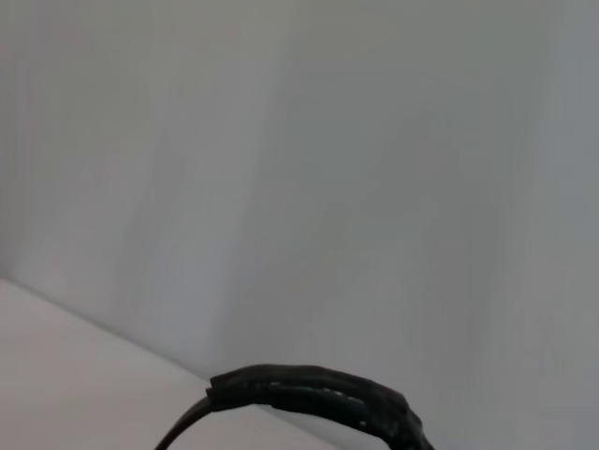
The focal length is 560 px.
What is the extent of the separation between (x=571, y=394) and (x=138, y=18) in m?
0.601

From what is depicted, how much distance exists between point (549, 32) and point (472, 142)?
0.321 feet

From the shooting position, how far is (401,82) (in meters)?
0.502

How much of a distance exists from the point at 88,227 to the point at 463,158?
49.2 cm

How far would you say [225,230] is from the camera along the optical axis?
614mm

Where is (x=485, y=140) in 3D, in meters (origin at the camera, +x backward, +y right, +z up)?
(-0.463, 0.146, 0.070)

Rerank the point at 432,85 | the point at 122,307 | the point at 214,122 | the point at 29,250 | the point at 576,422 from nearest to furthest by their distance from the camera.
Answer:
the point at 576,422
the point at 432,85
the point at 214,122
the point at 122,307
the point at 29,250

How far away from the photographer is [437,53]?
483mm

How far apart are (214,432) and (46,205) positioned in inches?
17.68

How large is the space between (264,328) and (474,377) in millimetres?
216

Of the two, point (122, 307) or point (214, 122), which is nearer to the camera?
point (214, 122)

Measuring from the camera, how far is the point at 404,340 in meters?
0.502

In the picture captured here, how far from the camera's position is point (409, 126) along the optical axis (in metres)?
0.499

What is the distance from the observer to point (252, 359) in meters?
0.592

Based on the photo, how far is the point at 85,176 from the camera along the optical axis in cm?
73.7

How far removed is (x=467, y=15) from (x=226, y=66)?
0.847 ft

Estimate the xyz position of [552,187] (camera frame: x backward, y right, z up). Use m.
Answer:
(-0.436, 0.188, 0.030)

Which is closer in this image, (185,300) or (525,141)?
(525,141)

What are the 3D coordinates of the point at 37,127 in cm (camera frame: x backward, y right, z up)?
(-78.8, -36.9, 13.5)

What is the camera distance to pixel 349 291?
53.2 cm

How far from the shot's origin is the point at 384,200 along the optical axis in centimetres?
51.3

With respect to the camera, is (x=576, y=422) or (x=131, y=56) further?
(x=131, y=56)

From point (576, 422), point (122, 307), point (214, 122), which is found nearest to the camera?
point (576, 422)
